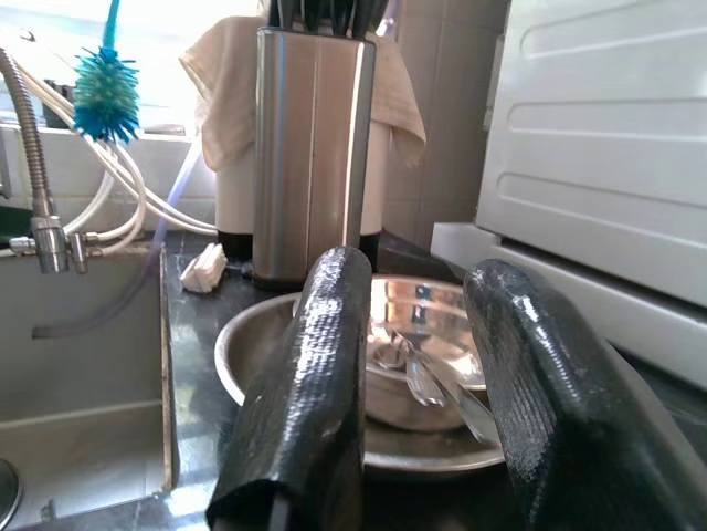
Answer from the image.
the spot at <521, 231> vs the spot at <551, 322>, which is further away
Answer: The spot at <521, 231>
Distance of the spot at <503, 56> from the lens? Report lengths in millimeters. No need to be exact.
Answer: 569 mm
How far is the spot at <455, 308> from where the picture was taken? Report lengths in millimeters. No need to be exact.
Answer: 314 mm
Which of these is closer to the viewer: the spot at <644, 169> or the spot at <375, 340>?
Answer: The spot at <375, 340>
Is the spot at <643, 48> more than 240 mm from where the picture was taken?
Answer: Yes
